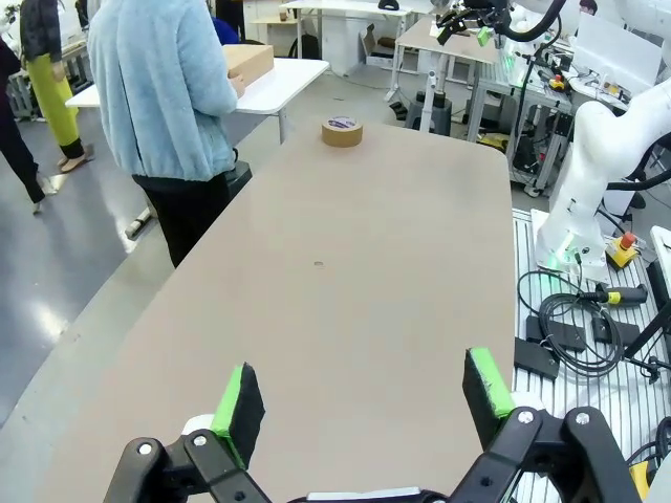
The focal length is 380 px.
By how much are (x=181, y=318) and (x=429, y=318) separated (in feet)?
1.300

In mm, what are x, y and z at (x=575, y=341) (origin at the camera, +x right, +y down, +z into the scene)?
(509, 159, 705)

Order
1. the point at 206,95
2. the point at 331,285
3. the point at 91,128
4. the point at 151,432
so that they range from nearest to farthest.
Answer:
1. the point at 151,432
2. the point at 331,285
3. the point at 206,95
4. the point at 91,128

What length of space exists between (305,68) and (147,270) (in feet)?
3.897

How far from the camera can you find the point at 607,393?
62.6 centimetres

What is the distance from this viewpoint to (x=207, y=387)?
494mm

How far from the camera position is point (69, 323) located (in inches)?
56.40

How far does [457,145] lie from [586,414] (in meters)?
1.009

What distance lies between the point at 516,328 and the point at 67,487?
0.860 metres

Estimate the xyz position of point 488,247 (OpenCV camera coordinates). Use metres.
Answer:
(0.289, -0.040, 0.706)

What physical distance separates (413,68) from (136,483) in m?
4.383

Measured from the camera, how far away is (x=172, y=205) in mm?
1042

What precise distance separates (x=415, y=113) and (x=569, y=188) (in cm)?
178.1

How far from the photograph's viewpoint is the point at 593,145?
0.670 meters

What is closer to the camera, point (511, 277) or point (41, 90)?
point (511, 277)

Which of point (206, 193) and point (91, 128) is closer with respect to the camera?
point (206, 193)

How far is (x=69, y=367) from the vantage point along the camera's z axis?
1275 mm

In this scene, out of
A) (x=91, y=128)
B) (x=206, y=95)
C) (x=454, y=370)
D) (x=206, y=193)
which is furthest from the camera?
(x=91, y=128)

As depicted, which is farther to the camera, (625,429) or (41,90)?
(41,90)

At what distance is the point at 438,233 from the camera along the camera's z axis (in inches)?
28.67

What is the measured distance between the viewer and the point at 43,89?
6.316ft

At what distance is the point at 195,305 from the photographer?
58.6cm

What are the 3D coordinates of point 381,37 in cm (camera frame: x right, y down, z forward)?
(44.5, -254.4, 363.3)
